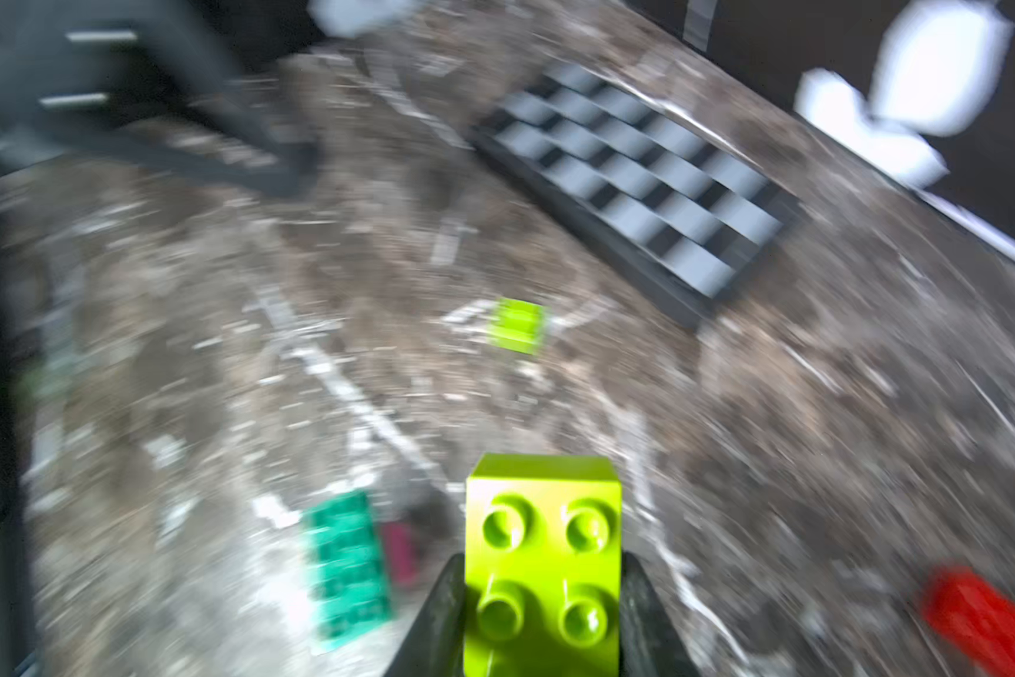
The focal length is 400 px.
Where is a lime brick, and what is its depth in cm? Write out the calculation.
Location: (544, 503)
Endpoints: (465, 569), (620, 572)
Span in pixels = √((620 − 465)² + (572 − 569)²) = 155 px
True span ≈ 3.0 cm
Depth = focal length × true span / span in pixels = 400 × 3.0 / 155 = 7.7 cm
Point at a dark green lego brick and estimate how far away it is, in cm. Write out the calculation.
Location: (348, 569)
Endpoints: (310, 575), (384, 565)
Span in pixels = √((384 − 310)² + (575 − 565)²) = 75 px
True span ≈ 3.5 cm
Depth = focal length × true span / span in pixels = 400 × 3.5 / 75 = 18.7 cm
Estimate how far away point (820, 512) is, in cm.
25.4
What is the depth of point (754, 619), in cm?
23.1
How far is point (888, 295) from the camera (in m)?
0.318
